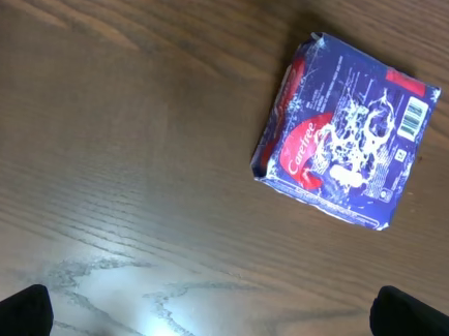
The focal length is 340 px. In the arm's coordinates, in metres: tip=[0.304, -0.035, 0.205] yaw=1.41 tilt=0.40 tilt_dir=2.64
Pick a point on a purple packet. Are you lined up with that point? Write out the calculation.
Purple packet: at (335, 153)
Spot straight below the gripper: (176, 204)
Offset right in the image ≈ 0.120 m
Offset up in the image ≈ 0.047 m
Image right, in the arm's axes = (cos(yaw), sin(yaw)) = (cos(1.41), sin(1.41)) = (0.160, 0.987)
Image up, in the arm's axes = (-sin(yaw), cos(yaw)) = (-0.987, 0.160)
Move = offset right * image right + offset up * image up = 0.120 * (0.160, 0.987) + 0.047 * (-0.987, 0.160) = (-0.027, 0.126) m
New position = tip + move = (0.304, -0.035) + (-0.027, 0.126) = (0.277, 0.091) m
Distance to move = sqrt((-0.027)^2 + 0.126^2) = 0.129 m
Lined up (within 0.02 m)? 0.129 >= 0.02, so no
